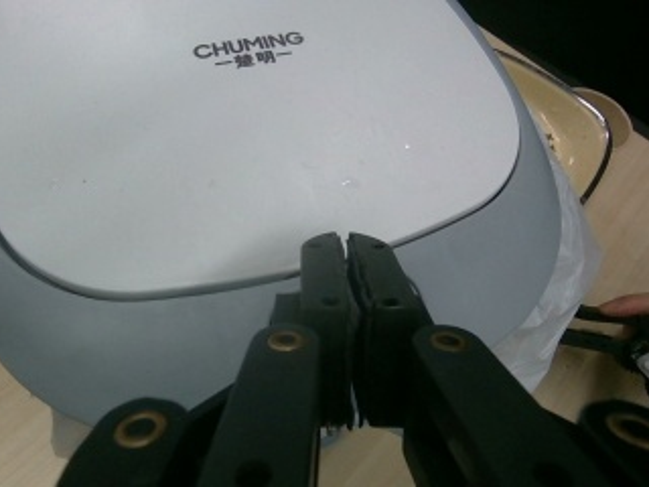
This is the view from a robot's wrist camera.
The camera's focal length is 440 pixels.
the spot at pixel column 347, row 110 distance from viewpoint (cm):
12.8
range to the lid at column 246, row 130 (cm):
11.3
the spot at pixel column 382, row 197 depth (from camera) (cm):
11.1
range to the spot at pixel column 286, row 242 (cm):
9.7
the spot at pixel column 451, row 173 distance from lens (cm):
13.7
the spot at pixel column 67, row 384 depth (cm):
9.6
